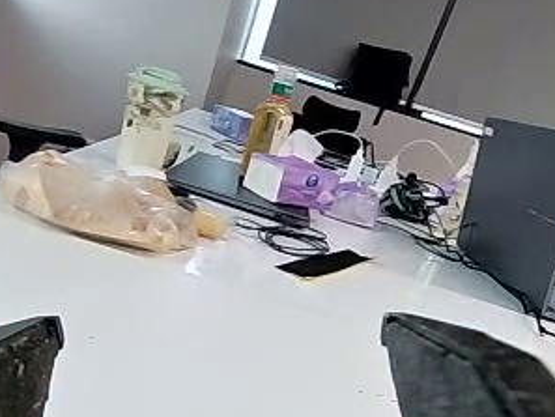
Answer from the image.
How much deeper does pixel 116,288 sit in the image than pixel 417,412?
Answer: approximately 14.2 in
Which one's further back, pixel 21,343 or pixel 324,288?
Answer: pixel 324,288
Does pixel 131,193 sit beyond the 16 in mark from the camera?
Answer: yes
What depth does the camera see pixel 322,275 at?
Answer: approximately 26.4 in
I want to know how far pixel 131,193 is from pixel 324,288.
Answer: approximately 9.2 in
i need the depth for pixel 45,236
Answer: approximately 19.9 in
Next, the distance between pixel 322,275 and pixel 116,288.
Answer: approximately 11.4 in
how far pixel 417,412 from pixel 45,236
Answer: approximately 18.9 in
